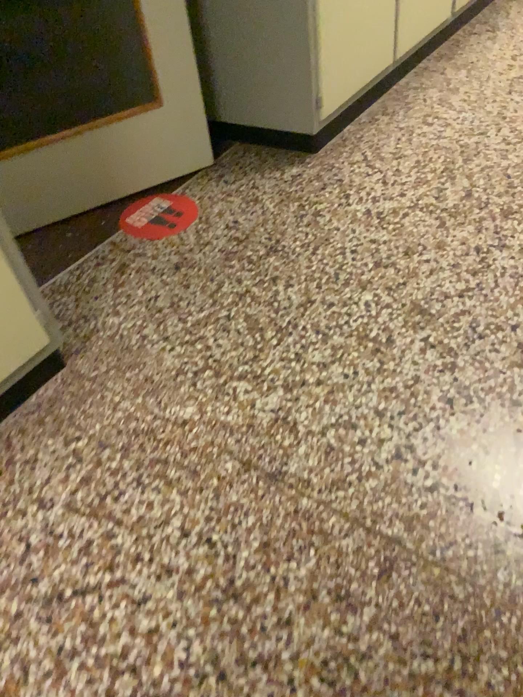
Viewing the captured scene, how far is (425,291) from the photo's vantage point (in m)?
1.73

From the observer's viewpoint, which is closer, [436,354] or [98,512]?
[98,512]

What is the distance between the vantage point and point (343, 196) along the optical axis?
213cm

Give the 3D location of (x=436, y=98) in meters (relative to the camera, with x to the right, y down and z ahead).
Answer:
(0.80, -1.11, 2.62)

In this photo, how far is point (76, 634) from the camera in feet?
3.72

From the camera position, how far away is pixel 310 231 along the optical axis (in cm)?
200

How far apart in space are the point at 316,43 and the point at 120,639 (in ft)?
6.36

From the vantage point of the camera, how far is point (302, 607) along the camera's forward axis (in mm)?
1125

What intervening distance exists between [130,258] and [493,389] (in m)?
1.24

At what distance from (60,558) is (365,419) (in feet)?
2.51

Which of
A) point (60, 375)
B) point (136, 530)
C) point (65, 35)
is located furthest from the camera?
point (65, 35)

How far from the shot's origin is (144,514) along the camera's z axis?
1298mm

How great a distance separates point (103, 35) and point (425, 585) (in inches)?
93.1

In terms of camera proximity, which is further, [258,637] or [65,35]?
[65,35]

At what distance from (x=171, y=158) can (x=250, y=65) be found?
0.46 meters

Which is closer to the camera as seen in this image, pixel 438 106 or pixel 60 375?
pixel 60 375

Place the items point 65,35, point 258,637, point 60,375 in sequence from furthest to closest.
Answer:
point 65,35 > point 60,375 > point 258,637

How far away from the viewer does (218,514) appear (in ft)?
4.20

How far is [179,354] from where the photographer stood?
1.65m

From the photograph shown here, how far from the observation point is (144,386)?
1.57 m

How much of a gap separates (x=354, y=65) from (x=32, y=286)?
5.27 feet

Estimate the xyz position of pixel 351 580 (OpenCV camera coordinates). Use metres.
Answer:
(0.18, 0.48, 1.15)

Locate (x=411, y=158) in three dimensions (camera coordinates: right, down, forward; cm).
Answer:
(60, -72, 228)
